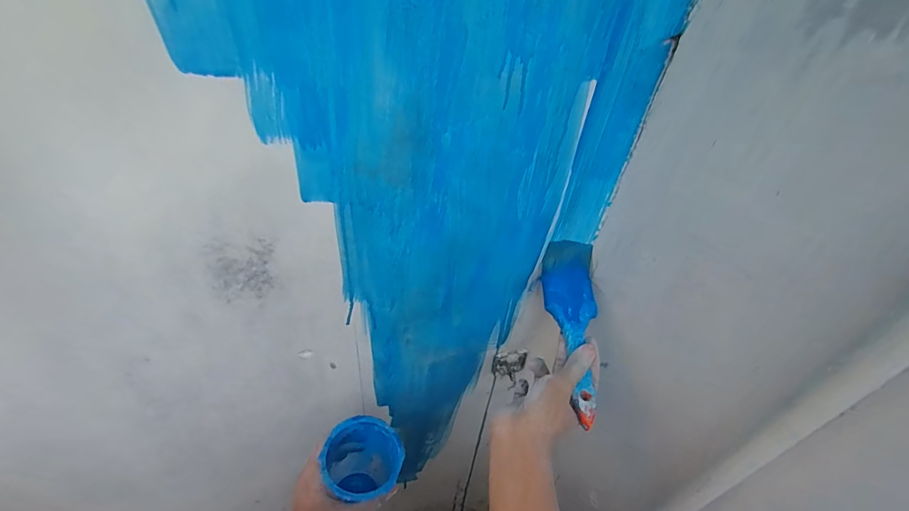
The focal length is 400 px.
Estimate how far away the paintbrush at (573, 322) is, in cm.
43.6
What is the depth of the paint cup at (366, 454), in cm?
50.4
